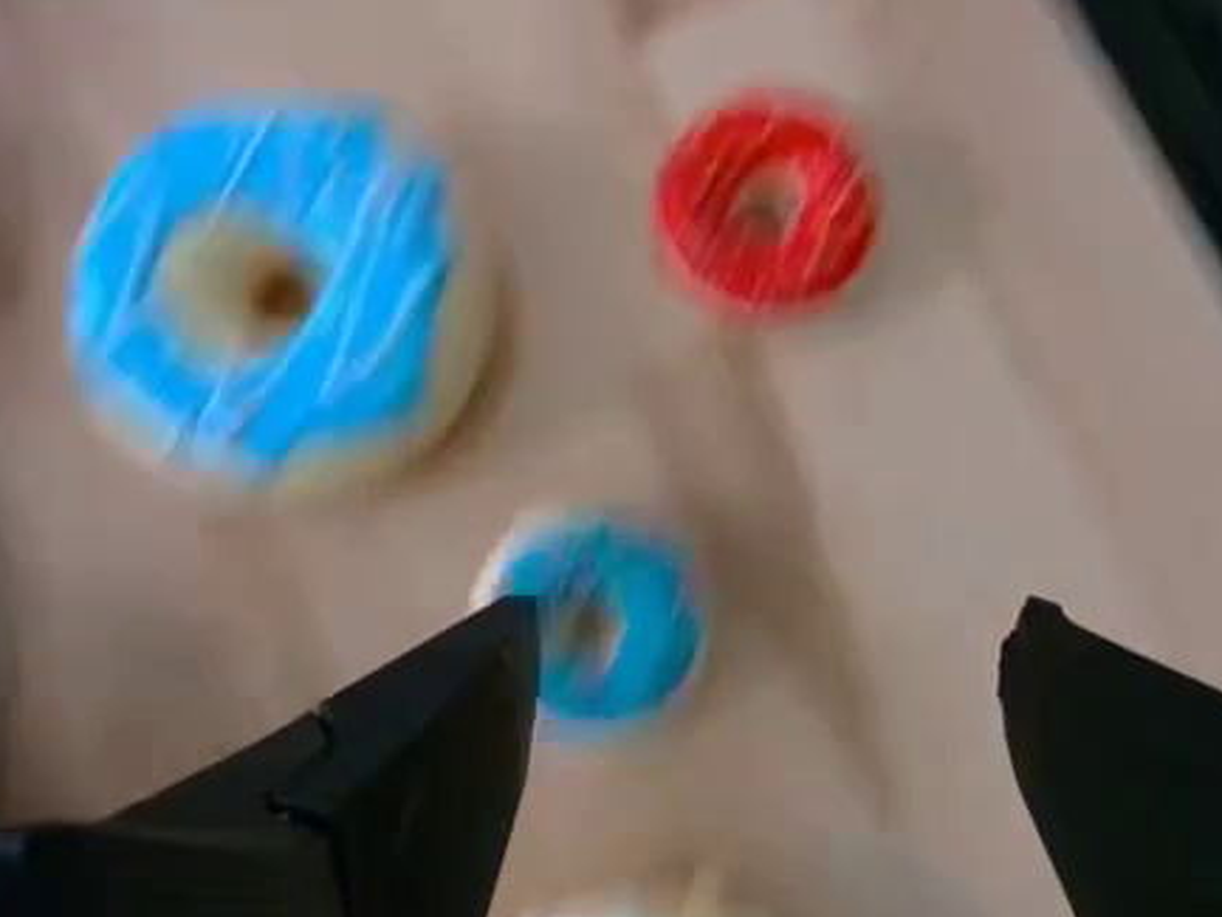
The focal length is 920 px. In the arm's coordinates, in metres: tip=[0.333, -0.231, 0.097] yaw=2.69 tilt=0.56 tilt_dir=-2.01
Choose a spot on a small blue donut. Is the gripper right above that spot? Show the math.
Small blue donut: at (594, 619)
Spot straight below the gripper: (754, 666)
Error right in the picture ≈ -0.033 m
Error up in the picture ≈ 0.008 m
Picture right, in the arm's axes = (cos(yaw), sin(yaw)) = (cos(2.69), sin(2.69)) = (-0.900, 0.436)
Picture up, in the arm's axes = (-sin(yaw), cos(yaw)) = (-0.436, -0.900)
Move = error right × picture right + error up × picture up = -0.033 × (-0.900, 0.436) + 0.008 × (-0.436, -0.900) = (0.026, -0.022) m
Goal = tip + move = (0.333, -0.231) + (0.026, -0.022) = (0.359, -0.253) m
Distance to move = √(0.026² + (-0.022)²) = 0.034 m
Lined up (within 0.02 m)? 0.034 ≥ 0.02, so no
